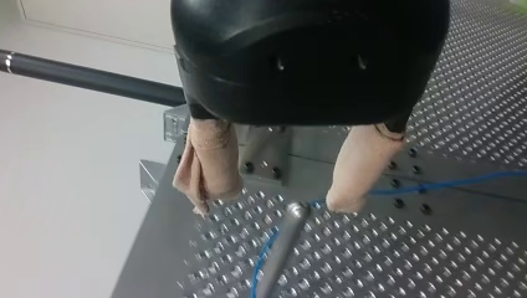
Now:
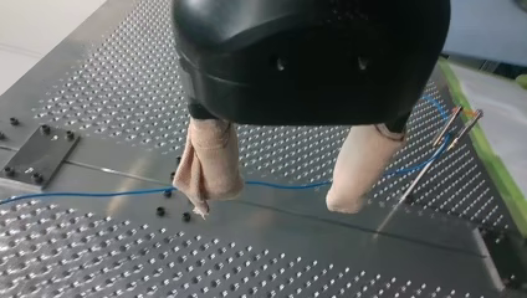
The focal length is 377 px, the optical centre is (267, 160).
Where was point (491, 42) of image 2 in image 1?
out of view
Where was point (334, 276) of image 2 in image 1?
out of view
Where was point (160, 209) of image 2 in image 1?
[397, 202]
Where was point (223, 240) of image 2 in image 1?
[469, 234]
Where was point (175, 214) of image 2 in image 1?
[412, 207]
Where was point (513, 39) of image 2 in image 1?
out of view
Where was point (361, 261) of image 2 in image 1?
out of view
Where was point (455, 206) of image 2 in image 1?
out of view
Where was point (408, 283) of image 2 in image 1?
out of view
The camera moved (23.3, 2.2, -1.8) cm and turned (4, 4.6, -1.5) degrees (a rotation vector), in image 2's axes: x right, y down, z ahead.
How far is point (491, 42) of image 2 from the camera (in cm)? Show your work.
Match in image 1: out of view, so can't triangulate
Depth ~ 113.6 cm
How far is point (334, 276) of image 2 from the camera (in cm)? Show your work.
Match in image 1: out of view, so can't triangulate
Depth ~ 43.9 cm
